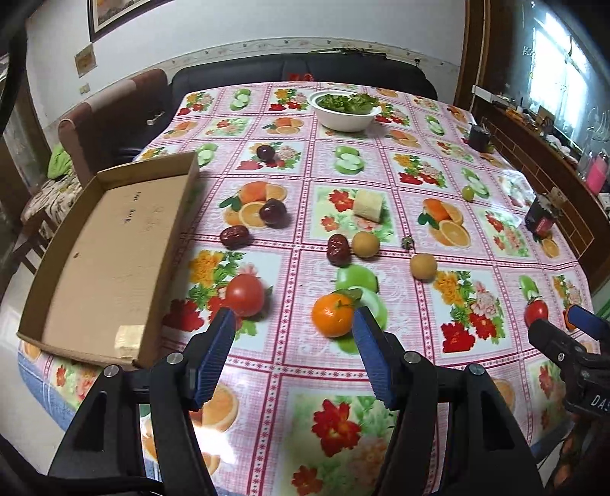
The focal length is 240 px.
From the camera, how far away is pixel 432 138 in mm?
428

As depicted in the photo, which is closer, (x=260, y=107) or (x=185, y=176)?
(x=185, y=176)

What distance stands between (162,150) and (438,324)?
525 mm

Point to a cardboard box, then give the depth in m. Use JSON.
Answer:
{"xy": [103, 244], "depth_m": 0.232}

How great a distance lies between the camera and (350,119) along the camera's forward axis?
1.197ft

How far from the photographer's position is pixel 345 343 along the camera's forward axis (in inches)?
6.74

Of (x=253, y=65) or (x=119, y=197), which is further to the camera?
(x=253, y=65)

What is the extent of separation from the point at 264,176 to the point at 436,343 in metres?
0.290

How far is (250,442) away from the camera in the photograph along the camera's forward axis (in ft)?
0.391

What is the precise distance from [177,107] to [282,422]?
1.789 metres

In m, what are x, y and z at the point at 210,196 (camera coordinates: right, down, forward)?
(-0.111, -0.072, 0.294)

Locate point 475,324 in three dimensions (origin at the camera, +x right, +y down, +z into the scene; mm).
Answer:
(175, 72, 167)

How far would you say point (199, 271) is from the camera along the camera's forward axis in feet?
0.715

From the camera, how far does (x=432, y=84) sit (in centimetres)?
117.8

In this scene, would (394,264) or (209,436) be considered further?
(394,264)

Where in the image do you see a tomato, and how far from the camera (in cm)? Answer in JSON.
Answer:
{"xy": [244, 295], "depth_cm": 17.4}

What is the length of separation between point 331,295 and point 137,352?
0.489 feet

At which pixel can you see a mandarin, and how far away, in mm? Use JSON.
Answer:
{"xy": [333, 314], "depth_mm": 160}

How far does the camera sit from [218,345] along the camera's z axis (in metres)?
0.089

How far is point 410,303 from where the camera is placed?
19.0 cm
